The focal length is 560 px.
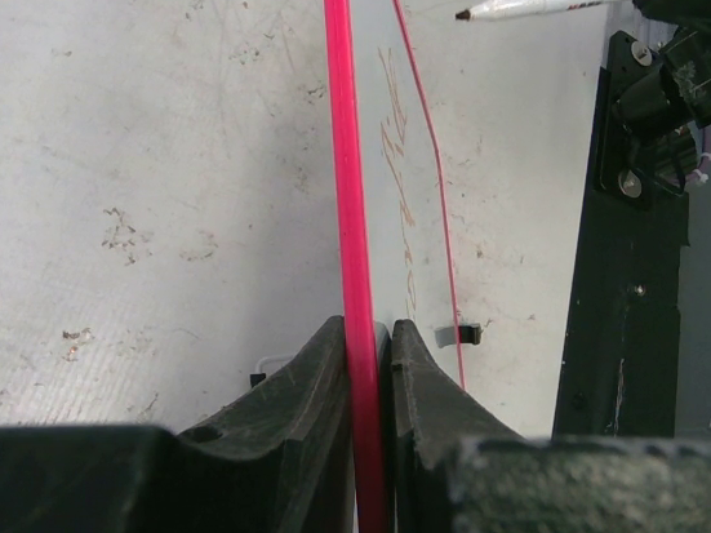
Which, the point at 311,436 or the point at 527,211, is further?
the point at 527,211

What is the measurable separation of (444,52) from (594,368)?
0.306 meters

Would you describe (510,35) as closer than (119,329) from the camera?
No

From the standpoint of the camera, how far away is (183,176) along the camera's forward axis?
381mm

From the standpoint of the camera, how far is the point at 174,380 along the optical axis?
35.0 cm

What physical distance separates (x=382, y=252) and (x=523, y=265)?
351 millimetres

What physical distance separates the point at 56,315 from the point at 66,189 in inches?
3.08

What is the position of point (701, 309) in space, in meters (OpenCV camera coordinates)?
(0.346, 0.043, 0.533)

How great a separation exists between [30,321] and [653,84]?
535 mm

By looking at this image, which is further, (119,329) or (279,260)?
(279,260)

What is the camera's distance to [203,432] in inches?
2.97

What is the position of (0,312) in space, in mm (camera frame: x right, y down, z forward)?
(-200, 26, 326)

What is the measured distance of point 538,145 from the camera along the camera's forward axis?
19.91 inches

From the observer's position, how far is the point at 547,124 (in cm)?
51.5

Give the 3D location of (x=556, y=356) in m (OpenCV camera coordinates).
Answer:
(0.169, 0.076, 0.459)

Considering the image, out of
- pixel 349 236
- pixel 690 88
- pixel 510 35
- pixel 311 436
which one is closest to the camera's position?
pixel 311 436

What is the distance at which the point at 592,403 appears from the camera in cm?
45.9

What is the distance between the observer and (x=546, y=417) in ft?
1.448

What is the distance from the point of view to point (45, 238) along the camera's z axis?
34.3cm

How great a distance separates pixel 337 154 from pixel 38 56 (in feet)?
1.068

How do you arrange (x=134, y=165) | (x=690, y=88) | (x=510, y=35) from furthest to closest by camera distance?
(x=510, y=35)
(x=690, y=88)
(x=134, y=165)

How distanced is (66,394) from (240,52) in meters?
0.261

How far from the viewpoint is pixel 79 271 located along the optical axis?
34.5cm
